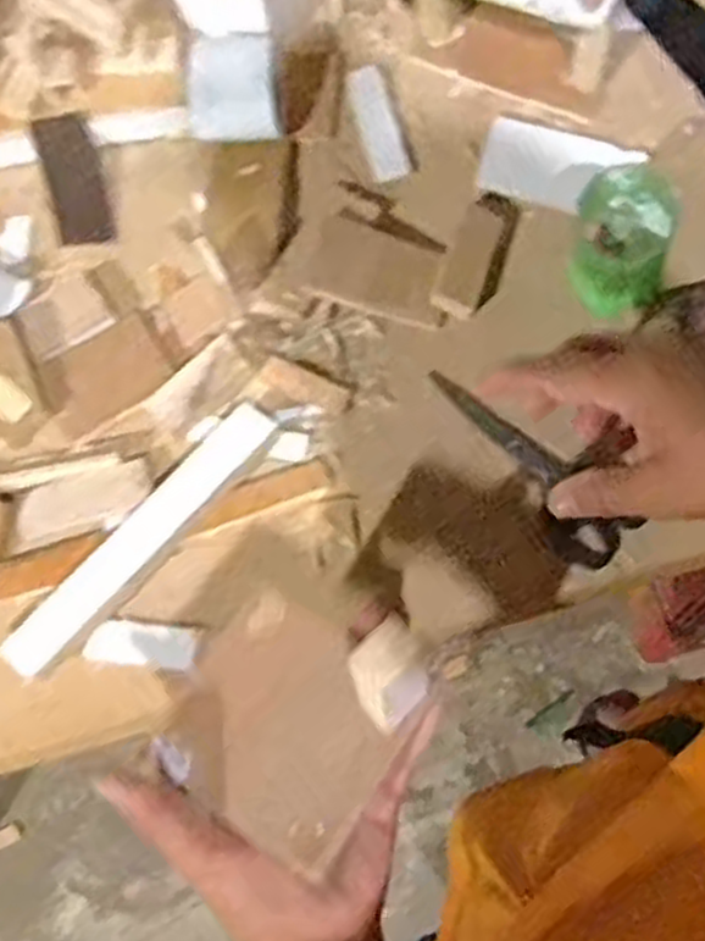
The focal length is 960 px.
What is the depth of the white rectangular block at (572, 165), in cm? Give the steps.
Endpoints: (492, 123), (646, 161)
Real size: about 10.2 cm
Size in pixels = sqrt((646 - 492)^2 + (161 - 123)^2) = 159 px
Distance from the camera = focal length * real size / size in pixels = 960 * 10.2 / 159 = 61.6 cm
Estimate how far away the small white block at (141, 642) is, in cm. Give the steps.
Endpoints: (88, 638), (198, 652)
Real size: about 6.5 cm
Size in pixels = sqrt((198 - 88)^2 + (652 - 638)^2) = 111 px
Distance from the camera = focal length * real size / size in pixels = 960 * 6.5 / 111 = 56.2 cm
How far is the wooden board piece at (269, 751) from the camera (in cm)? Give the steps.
Endpoints: (345, 629), (226, 822)
Real size: about 10.5 cm
Size in pixels = sqrt((345 - 226)^2 + (822 - 629)^2) = 227 px
Distance from the camera = focal length * real size / size in pixels = 960 * 10.5 / 227 = 44.4 cm
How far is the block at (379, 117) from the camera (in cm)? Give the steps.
Endpoints: (359, 67), (397, 181)
Real size: about 7.8 cm
Size in pixels = sqrt((397 - 359)^2 + (181 - 67)^2) = 120 px
Distance from the camera = focal length * real size / size in pixels = 960 * 7.8 / 120 = 62.4 cm
